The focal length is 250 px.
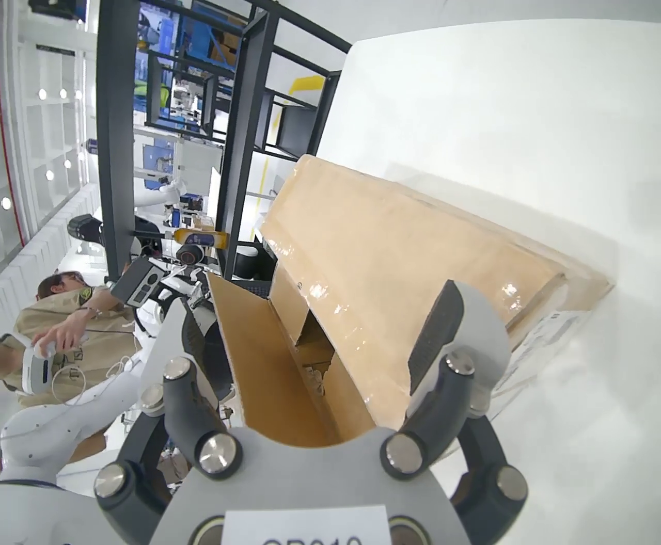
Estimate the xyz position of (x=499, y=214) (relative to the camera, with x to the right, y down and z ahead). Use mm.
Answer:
(193, -62, 264)

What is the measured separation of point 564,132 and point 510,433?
0.306 m

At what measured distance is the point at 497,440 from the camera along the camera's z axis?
72 millimetres

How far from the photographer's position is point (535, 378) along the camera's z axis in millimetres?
233

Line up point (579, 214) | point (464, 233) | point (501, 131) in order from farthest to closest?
point (501, 131)
point (579, 214)
point (464, 233)

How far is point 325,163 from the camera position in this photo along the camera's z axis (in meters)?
0.277

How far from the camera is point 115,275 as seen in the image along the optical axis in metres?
0.687

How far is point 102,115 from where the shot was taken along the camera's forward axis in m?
0.506

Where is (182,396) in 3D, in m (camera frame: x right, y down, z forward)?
(-0.040, 0.036, 0.071)

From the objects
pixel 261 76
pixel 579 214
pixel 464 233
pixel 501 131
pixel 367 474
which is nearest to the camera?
pixel 367 474

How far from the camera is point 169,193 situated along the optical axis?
130.8 centimetres

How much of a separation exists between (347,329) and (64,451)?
63.4 centimetres

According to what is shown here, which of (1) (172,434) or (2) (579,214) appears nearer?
(1) (172,434)

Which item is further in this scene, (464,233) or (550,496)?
(550,496)

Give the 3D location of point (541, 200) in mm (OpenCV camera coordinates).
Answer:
(214, -69, 229)

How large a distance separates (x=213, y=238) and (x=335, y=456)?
902 millimetres

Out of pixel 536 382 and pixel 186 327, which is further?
pixel 536 382

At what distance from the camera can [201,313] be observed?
0.384 metres

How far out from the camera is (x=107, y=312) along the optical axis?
2.601 ft

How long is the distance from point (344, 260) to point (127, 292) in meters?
0.297

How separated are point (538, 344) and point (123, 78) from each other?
93.5 centimetres

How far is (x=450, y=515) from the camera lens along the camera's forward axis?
0.048 m

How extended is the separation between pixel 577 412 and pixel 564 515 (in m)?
0.102
